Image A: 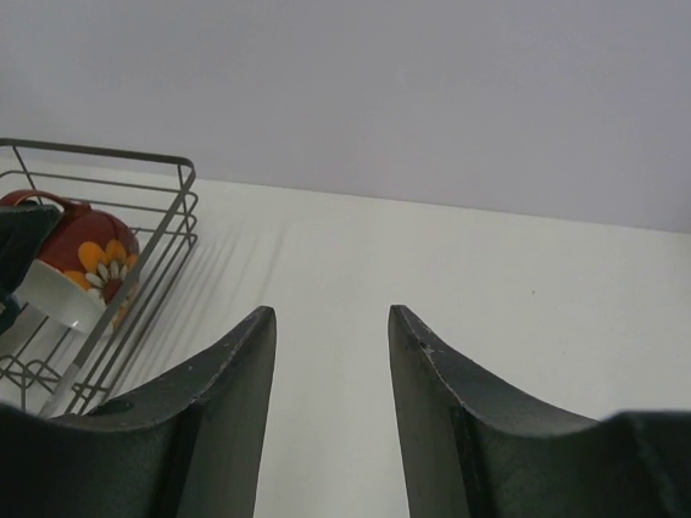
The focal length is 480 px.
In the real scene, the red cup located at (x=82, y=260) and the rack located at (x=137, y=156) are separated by 15 cm, point to point.
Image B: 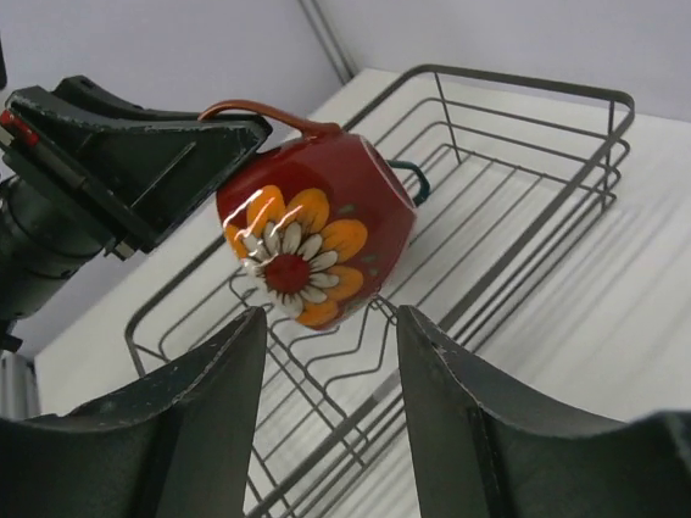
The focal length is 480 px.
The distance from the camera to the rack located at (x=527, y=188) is 48 cm.
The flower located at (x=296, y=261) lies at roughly 24 cm from the camera.
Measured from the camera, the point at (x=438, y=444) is 9 cm away.
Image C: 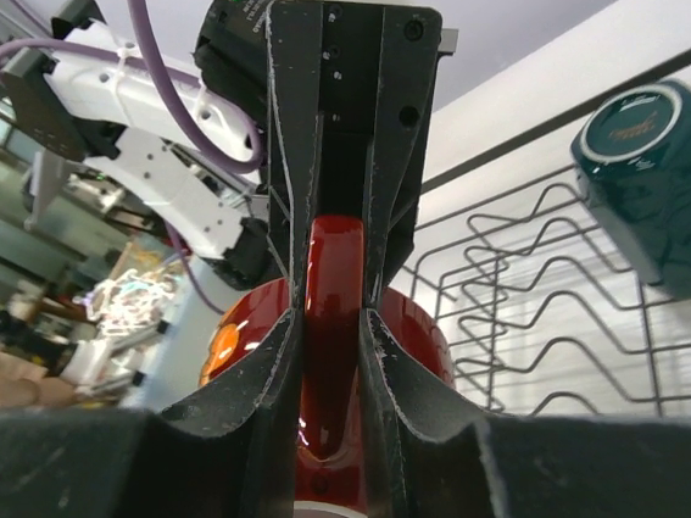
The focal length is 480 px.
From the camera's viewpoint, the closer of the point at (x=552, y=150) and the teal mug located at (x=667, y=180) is the teal mug located at (x=667, y=180).
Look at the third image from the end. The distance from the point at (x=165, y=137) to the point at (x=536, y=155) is 44 cm.
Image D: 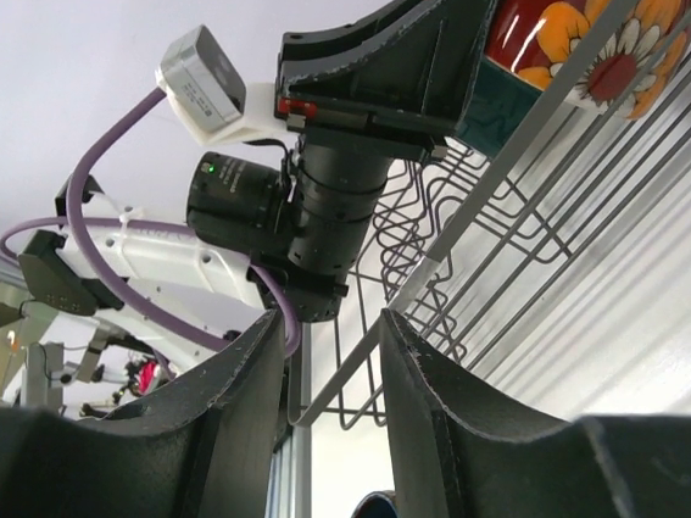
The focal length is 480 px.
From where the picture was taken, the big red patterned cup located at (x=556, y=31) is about 22 cm away.
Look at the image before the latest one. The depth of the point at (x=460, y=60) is 68 cm.
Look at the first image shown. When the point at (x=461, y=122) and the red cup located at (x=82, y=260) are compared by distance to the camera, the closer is the red cup located at (x=82, y=260).
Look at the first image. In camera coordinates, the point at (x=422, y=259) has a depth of 53 cm.
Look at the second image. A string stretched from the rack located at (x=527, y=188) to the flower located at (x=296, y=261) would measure 32 cm.
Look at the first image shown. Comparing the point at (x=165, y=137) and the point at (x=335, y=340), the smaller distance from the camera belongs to the point at (x=335, y=340).
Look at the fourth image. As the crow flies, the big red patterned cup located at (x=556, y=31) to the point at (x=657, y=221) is 12 cm.
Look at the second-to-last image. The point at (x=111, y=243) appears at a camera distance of 426 cm.
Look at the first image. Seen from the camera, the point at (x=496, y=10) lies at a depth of 42 cm.
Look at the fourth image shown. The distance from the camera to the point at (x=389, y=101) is 25 cm.
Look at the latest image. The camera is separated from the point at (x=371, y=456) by 44 cm.
